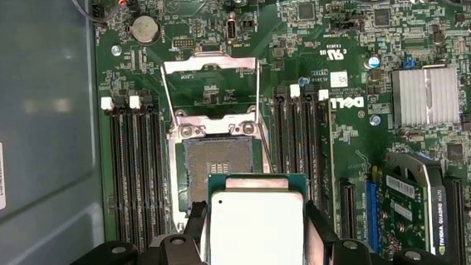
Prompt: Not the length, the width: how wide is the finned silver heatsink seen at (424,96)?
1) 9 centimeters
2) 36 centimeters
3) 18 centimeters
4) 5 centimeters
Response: 4)

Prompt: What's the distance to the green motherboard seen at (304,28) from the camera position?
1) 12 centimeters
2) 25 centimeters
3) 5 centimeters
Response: 2)

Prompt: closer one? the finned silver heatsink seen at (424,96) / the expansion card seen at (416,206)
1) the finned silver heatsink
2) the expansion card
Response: 2)

